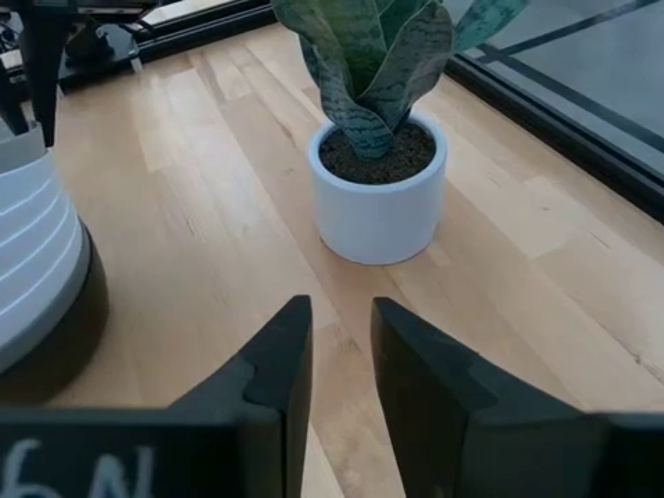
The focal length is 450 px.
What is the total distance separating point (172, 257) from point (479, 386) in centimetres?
32.8

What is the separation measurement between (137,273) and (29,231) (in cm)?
13.0

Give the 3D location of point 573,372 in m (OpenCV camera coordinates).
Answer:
(0.140, 0.072, 0.272)

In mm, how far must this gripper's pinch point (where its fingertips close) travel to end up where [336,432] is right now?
172

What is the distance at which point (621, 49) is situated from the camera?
7.193 feet

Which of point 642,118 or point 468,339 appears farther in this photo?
point 642,118

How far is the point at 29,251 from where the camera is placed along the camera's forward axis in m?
0.22

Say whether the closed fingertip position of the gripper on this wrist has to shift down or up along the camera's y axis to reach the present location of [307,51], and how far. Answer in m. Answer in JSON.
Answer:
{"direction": "up", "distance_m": 0.131}

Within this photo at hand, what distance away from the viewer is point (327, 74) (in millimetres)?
251

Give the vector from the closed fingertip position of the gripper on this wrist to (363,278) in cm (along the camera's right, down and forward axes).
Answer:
(2.0, 0.3, 22.0)

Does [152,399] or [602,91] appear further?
[602,91]

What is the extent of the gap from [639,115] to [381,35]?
2.06 m

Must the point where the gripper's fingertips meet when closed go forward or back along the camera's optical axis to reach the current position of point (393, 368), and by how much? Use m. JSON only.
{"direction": "back", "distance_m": 0.021}

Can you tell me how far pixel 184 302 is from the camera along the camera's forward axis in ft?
1.07

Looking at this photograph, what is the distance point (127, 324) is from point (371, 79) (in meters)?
0.24

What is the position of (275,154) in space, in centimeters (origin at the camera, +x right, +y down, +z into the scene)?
(-5.5, -9.2, 43.6)

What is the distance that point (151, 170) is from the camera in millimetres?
437

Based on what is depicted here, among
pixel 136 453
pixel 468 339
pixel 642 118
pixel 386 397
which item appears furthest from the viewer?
pixel 642 118

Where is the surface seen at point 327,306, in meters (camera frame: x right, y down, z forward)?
(-0.004, 0.040, 0.315)

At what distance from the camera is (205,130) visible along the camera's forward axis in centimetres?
47.5

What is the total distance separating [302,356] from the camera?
81mm

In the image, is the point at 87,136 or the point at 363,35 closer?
the point at 363,35

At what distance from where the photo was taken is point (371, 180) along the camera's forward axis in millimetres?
302

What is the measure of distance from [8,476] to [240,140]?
1.470 ft

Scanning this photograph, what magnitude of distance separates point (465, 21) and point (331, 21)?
2.95 inches

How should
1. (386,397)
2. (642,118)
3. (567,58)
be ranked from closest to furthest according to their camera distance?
(386,397) < (642,118) < (567,58)

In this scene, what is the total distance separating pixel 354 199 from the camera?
0.30 m
